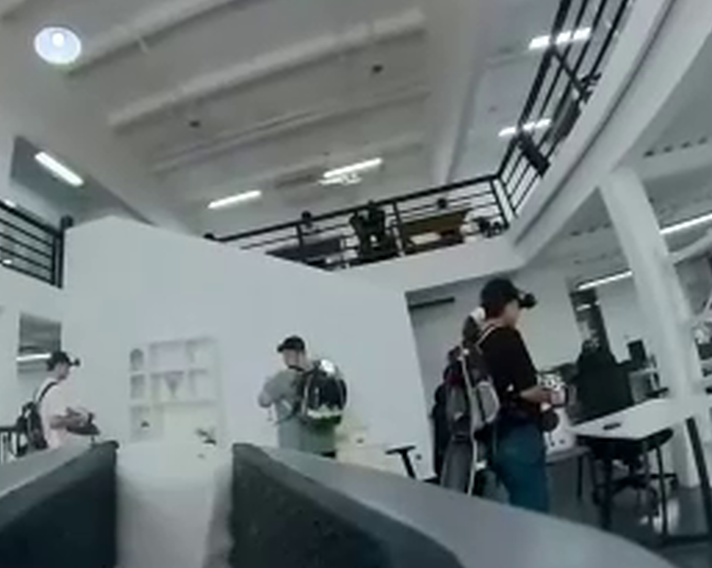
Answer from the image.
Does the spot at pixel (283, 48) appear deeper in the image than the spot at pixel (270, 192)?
no
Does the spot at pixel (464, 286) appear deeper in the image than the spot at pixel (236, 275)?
yes
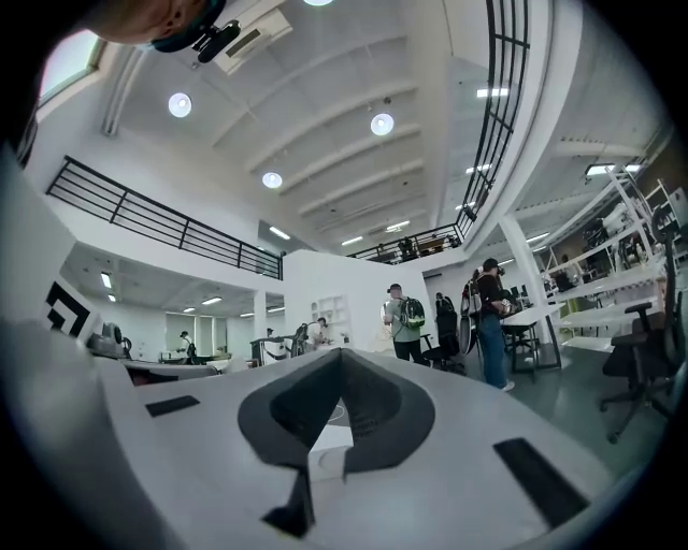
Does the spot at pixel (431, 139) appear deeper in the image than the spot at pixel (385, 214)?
no
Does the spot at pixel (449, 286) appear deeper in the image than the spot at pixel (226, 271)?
yes
